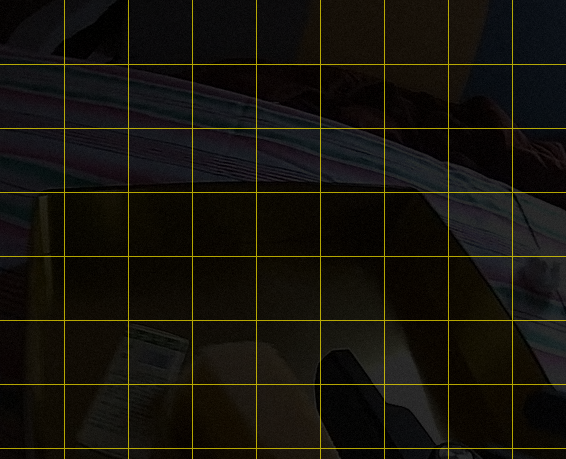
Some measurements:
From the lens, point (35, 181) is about 331 millimetres away.
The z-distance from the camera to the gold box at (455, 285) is 334 millimetres.
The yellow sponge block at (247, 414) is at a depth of 184 millimetres.
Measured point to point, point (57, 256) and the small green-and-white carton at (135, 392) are 124 millimetres apart.
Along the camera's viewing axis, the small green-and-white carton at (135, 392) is 201 millimetres out.
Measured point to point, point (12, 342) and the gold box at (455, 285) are 290 millimetres apart.
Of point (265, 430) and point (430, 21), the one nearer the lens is point (265, 430).
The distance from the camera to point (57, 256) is 281 millimetres.
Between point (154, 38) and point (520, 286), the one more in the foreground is point (520, 286).
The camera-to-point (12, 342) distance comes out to 232 millimetres.
